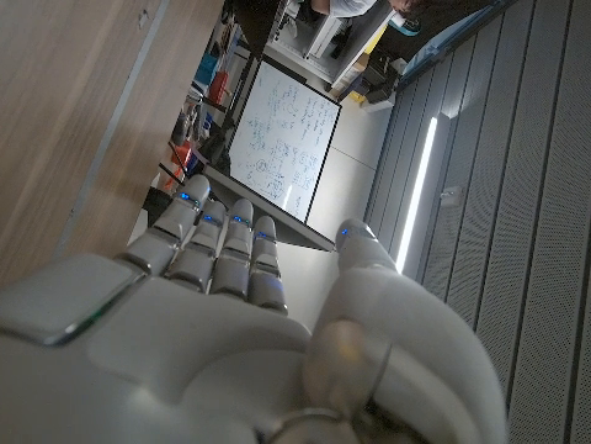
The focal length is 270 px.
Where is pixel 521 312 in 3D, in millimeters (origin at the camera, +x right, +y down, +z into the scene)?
(1036, 387, 1303)

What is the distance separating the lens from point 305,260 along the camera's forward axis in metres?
2.600

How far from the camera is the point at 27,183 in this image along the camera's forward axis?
182 millimetres

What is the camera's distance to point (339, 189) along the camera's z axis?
2752 millimetres

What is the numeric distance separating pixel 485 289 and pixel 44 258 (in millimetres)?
1775

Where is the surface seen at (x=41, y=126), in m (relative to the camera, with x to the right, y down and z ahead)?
(-0.172, -0.059, 0.177)

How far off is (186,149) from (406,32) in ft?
6.696

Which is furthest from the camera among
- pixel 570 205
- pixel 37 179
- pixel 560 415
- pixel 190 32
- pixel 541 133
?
pixel 541 133

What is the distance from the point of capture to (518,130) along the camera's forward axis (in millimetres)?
1668

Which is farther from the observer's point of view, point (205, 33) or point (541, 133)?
point (541, 133)

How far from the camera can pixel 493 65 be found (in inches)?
80.17

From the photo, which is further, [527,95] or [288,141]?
[288,141]

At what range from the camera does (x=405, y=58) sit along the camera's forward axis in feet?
8.213

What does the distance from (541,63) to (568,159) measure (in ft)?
2.261

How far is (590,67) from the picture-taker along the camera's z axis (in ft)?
4.787

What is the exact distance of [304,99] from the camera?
2.399 metres

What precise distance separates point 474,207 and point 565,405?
977 millimetres

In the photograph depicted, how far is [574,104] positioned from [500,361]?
48.80 inches

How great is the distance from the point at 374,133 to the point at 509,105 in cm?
127.9

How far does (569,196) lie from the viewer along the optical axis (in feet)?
4.327

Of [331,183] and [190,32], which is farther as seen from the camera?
[331,183]

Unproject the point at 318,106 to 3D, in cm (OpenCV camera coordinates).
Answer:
(19.1, -93.3, 243.5)

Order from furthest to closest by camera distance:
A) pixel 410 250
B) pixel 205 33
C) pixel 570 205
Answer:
pixel 410 250 → pixel 570 205 → pixel 205 33
